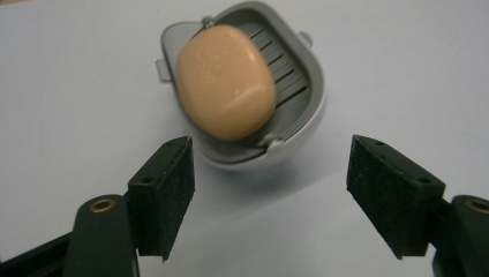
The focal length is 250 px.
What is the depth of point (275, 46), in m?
0.179
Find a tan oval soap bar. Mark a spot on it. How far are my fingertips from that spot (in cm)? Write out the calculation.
Where the fingertips would meet: pixel (265, 155), depth ≈ 11.4 cm
Tan oval soap bar: pixel (225, 77), depth ≈ 13.5 cm
Forward = object depth - fingertip depth = 13.5 - 11.4 = 2.1 cm
Right of the fingertips ≈ -2.0 cm
Down from the fingertips ≈ -4.0 cm
Straight-line distance = √(forward² + right² + down²) = √(2.1² + (-2.0)² + (-4.0)²) = 4.9 cm
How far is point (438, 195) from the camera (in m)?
0.060
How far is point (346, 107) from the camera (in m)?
0.204
